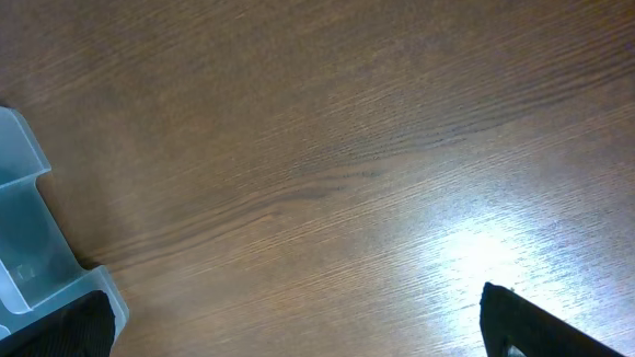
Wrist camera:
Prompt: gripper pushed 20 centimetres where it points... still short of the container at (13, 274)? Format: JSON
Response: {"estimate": false}

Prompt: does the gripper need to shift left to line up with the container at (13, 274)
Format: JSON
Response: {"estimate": true}

